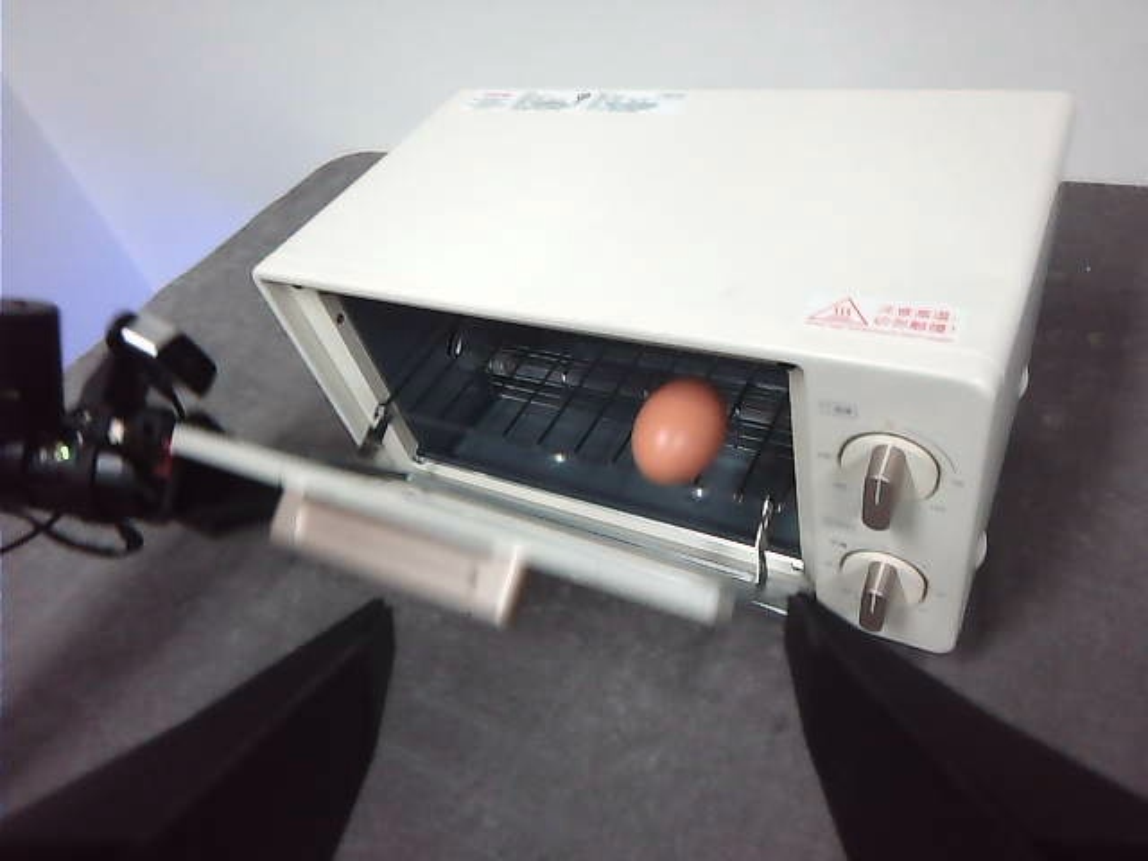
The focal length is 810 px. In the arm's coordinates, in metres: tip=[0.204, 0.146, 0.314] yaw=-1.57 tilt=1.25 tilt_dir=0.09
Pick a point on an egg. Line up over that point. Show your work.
Egg: pixel (680, 429)
Spot straight below the gripper: below the picture
Error right in the picture ~ 0.004 m
Error up in the picture ~ 0.222 m
Picture right, in the arm's axes = (cos(yaw), sin(yaw)) = (cos(-1.57), sin(-1.57)) = (0.001, -1.000)
Picture up, in the arm's axes = (-sin(yaw), cos(yaw)) = (1.000, 0.001)
Move = error right * picture right + error up * picture up = 0.004 * (0.001, -1.000) + 0.222 * (1.000, 0.001) = (0.222, -0.004) m
New position = tip + move = (0.204, 0.146) + (0.222, -0.004) = (0.426, 0.142) m
Length of the move = sqrt(0.222**2 + (-0.004)**2) = 0.222 m
Lined up before the move (within 0.02 m)? 0.222 >= 0.02, so no
